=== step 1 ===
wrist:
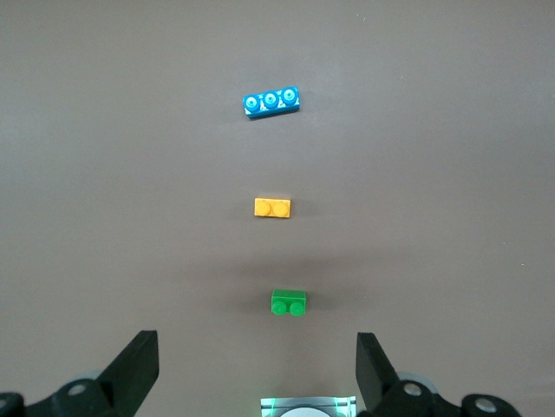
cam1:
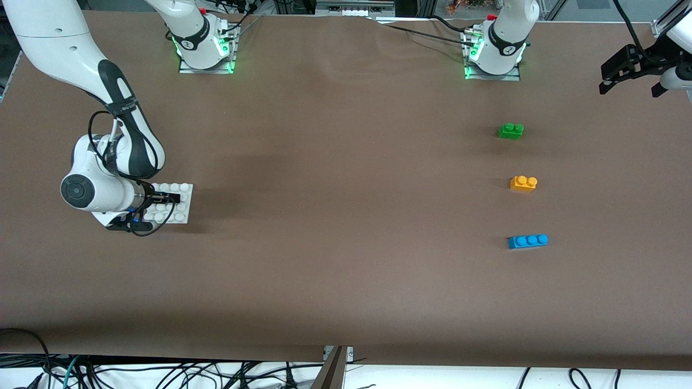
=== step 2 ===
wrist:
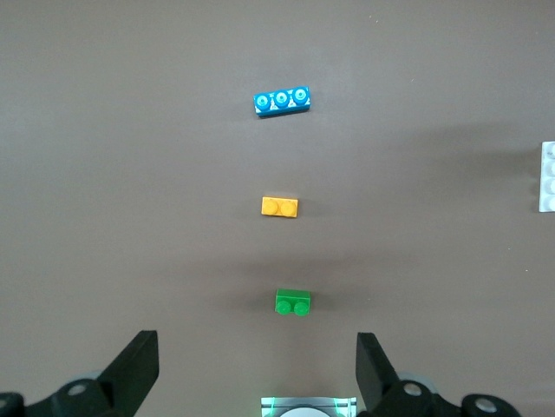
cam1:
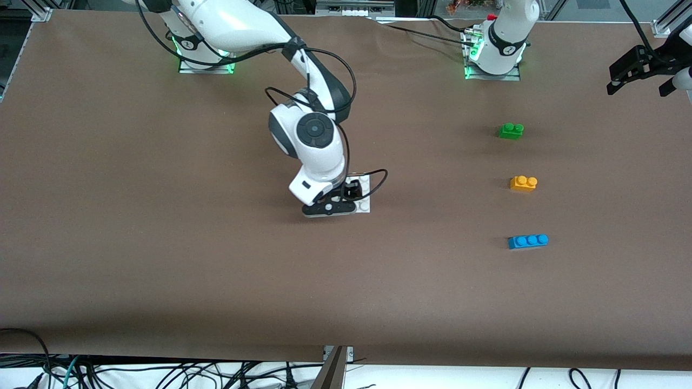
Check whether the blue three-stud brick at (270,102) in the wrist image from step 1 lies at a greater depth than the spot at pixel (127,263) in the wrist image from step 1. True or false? false
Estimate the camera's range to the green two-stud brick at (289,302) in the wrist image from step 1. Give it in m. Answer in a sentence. The green two-stud brick at (289,302) in the wrist image from step 1 appears at a camera distance of 0.618 metres.
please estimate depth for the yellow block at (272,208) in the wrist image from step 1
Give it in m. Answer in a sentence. The depth of the yellow block at (272,208) in the wrist image from step 1 is 0.595 metres.
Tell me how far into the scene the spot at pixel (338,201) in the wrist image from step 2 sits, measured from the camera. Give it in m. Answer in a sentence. Relative to the camera, the spot at pixel (338,201) in the wrist image from step 2 sits at a depth of 0.625 metres.
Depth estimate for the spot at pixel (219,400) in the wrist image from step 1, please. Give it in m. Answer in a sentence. Judging by eye, the spot at pixel (219,400) in the wrist image from step 1 is 0.697 metres from the camera.
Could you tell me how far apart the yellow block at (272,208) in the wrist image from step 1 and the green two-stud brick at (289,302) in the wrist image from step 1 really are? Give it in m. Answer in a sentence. From the yellow block at (272,208) in the wrist image from step 1 to the green two-stud brick at (289,302) in the wrist image from step 1 it is 0.177 metres.
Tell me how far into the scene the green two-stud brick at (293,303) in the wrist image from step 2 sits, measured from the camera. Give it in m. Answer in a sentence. The green two-stud brick at (293,303) in the wrist image from step 2 has a depth from the camera of 0.618 metres.
